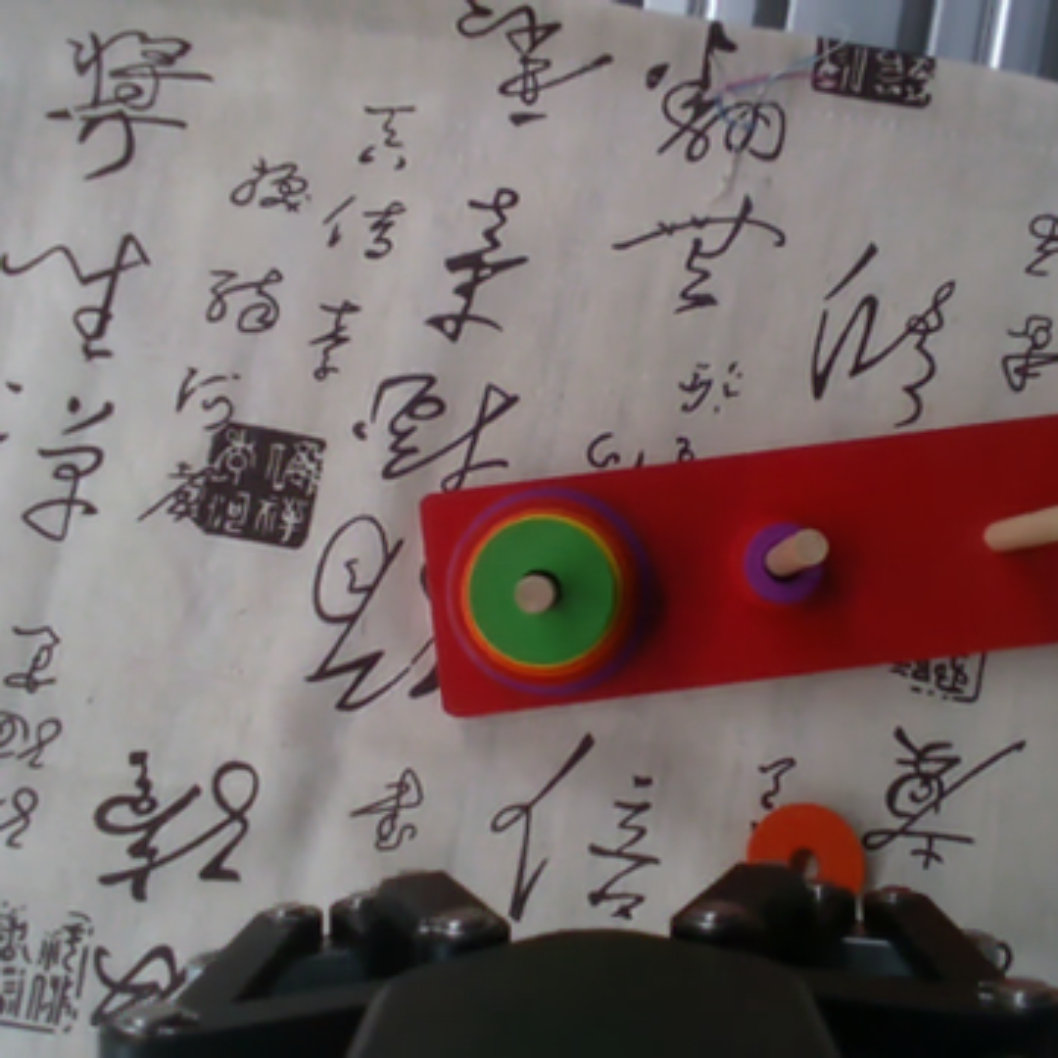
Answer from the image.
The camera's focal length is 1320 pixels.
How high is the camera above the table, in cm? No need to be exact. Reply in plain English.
The camera is at 35 centimetres.

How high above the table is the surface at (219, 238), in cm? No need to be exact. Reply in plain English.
Its height is 0 centimetres.

